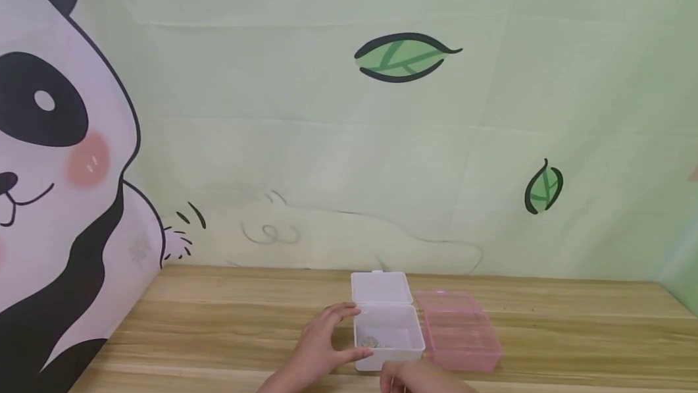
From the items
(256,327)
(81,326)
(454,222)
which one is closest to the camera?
(81,326)

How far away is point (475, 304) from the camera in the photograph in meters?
0.607

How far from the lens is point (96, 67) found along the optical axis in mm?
448

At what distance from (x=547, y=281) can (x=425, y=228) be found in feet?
0.909

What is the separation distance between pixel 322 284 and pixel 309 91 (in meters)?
0.407

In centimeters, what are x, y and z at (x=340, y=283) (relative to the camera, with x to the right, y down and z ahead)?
(-1.8, 19.4, 68.2)

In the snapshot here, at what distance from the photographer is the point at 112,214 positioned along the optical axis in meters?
0.520

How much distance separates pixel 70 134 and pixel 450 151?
1.767 feet

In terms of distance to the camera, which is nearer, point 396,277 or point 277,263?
point 396,277

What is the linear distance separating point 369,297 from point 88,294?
41.6 centimetres

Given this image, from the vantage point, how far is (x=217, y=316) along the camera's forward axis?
1.930ft

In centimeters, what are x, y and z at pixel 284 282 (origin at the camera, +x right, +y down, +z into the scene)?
(-12.9, 19.0, 67.0)

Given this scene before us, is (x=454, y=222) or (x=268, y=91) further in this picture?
(x=454, y=222)

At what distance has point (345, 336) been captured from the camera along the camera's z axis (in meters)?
0.547

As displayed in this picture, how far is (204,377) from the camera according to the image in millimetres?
482

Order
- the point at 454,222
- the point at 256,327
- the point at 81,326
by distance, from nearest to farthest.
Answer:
1. the point at 81,326
2. the point at 256,327
3. the point at 454,222

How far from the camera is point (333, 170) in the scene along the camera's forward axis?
569mm

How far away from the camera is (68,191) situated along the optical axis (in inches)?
16.70

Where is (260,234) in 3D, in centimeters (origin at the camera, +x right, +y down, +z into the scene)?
(-17.0, 8.1, 64.6)

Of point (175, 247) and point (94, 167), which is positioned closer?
point (94, 167)

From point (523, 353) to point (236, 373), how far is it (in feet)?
1.440

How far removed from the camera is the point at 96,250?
492 mm

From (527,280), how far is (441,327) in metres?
0.230
